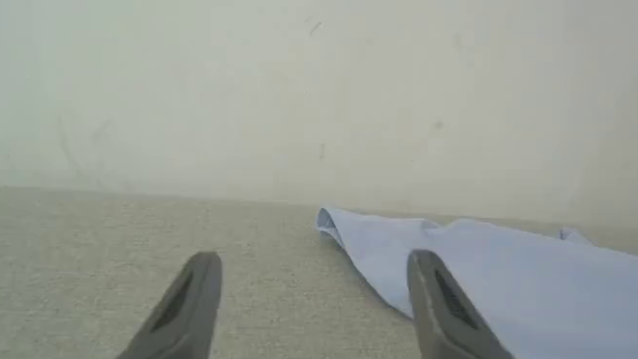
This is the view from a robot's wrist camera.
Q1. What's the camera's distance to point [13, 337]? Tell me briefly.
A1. Point [13, 337] appears at a camera distance of 229 mm.

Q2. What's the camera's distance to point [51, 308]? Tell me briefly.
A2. Point [51, 308] appears at a camera distance of 250 mm.

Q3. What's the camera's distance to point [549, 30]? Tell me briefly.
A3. Point [549, 30] appears at a camera distance of 496 mm.

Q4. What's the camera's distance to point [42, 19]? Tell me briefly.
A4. Point [42, 19] appears at a camera distance of 436 mm.

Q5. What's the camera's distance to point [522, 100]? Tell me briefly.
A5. Point [522, 100] appears at a camera distance of 535 mm.

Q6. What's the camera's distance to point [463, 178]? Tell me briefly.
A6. Point [463, 178] appears at a camera distance of 580 mm.

